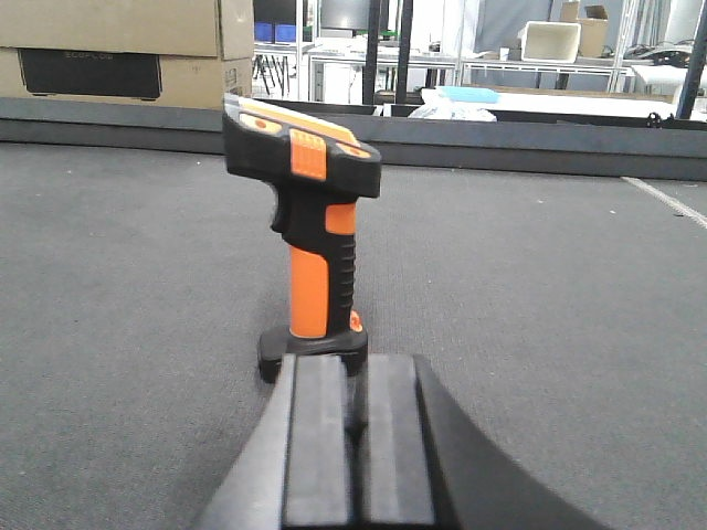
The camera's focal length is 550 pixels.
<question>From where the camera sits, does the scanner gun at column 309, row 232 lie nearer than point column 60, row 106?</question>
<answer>yes</answer>
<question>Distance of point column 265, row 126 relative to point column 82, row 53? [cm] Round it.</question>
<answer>~83 cm</answer>
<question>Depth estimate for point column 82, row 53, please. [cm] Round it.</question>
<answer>~96 cm</answer>
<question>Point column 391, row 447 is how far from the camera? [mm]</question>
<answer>~87 mm</answer>
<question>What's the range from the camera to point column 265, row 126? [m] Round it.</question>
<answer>~0.31 m</answer>
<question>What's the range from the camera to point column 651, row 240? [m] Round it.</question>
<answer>~0.66 m</answer>
